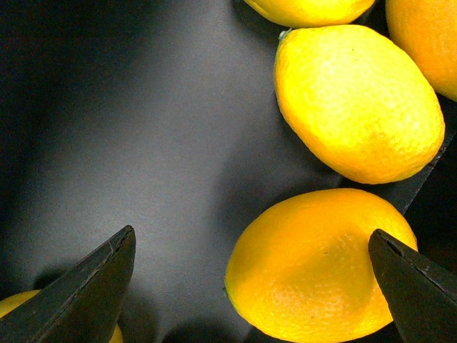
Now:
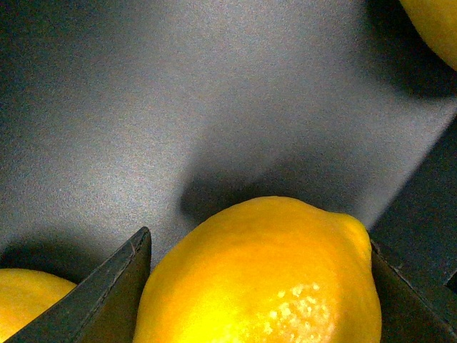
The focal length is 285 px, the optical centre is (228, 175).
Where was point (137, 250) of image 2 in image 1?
on the gripper
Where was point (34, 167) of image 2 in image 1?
[65, 224]
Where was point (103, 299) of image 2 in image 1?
on the gripper
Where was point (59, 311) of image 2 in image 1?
on the gripper
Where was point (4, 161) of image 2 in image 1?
[46, 221]
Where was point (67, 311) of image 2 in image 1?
on the gripper
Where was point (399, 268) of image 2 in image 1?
on the gripper
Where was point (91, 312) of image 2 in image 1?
on the gripper
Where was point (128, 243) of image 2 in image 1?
on the gripper
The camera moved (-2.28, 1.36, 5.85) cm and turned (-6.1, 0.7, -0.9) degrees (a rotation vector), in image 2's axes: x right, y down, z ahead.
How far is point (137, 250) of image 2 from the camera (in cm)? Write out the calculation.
In image 1: it moves with the camera, so can't triangulate
Estimated depth: about 8.3 cm
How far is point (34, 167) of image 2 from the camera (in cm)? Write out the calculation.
In image 1: (65, 224)
Lens distortion: small
Corrected for the turn = (65, 224) rotated by (6.1, -0.7, 0.9) degrees = (62, 191)
Shift in x = 62 - 34 = 28 px
Pixels from centre = 62 - 228 = -166 px
Depth = (focal length * move right - pixels from centre * move ahead) / shift = (285 * (-2.28) - (-166) * 5.85) / 28 = (-649.8 - (-971.1)) / 28 = 321.3 / 28 = 11.5 cm
